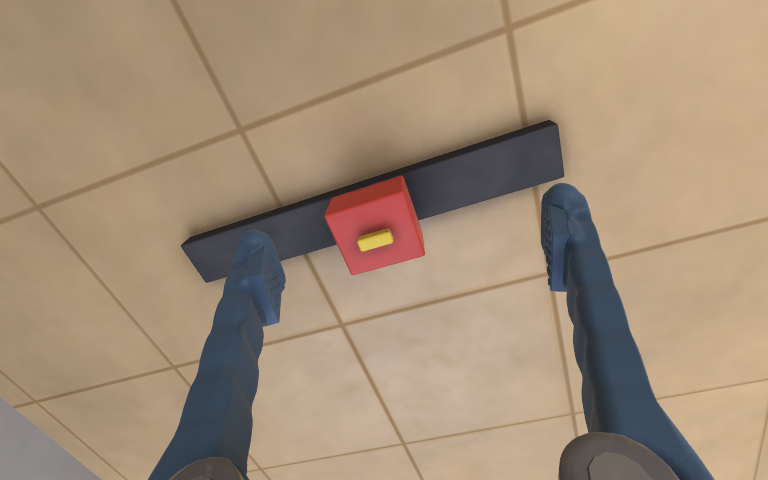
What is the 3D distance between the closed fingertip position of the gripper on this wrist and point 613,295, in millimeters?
95

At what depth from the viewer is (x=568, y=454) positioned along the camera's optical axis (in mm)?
64

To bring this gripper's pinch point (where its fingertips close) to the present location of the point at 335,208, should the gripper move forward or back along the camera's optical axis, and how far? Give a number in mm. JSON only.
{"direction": "forward", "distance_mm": 88}

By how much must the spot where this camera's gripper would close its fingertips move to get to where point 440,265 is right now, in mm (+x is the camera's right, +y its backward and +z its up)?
(46, -183, -27)

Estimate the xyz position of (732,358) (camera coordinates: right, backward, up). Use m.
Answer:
(0.383, -0.402, -0.130)

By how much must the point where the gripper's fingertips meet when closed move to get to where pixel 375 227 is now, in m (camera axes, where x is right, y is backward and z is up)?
(-0.016, -0.087, 0.007)

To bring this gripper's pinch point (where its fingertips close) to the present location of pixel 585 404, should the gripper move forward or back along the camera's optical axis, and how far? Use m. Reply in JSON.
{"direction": "back", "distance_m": 0.087}

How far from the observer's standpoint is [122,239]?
359mm

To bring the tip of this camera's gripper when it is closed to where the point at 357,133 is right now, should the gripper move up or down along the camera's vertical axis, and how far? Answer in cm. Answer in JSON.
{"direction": "up", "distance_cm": 8.6}

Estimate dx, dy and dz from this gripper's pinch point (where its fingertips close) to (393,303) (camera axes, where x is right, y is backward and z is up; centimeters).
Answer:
(0.0, -20.7, -6.8)

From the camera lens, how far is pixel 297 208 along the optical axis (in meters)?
0.316

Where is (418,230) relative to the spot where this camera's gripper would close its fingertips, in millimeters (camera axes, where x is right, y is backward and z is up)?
(16, -97, 6)

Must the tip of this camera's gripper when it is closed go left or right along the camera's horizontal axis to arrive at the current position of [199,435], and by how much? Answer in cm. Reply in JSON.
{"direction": "left", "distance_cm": 5.2}

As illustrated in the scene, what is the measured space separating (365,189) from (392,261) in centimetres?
5.8

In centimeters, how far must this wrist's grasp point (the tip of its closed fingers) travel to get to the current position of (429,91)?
15.9

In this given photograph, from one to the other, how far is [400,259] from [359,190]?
0.202 feet

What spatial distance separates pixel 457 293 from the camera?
1.228 ft

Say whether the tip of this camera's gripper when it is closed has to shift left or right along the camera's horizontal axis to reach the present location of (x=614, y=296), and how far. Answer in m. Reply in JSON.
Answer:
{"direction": "right", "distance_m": 0.053}

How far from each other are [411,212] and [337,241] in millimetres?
58

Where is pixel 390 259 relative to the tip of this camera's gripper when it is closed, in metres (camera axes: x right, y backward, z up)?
(-0.005, -0.099, -0.016)
